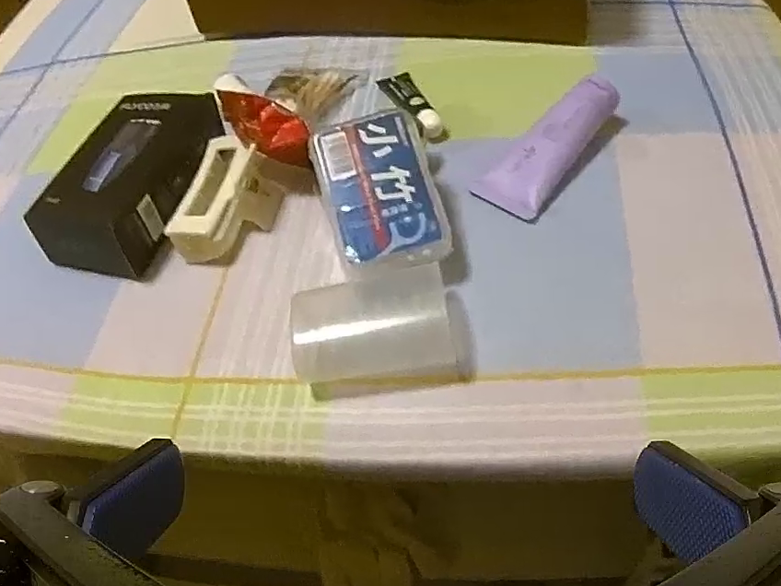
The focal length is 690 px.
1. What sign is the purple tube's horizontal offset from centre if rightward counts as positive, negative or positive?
Positive.
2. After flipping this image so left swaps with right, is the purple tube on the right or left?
Left.
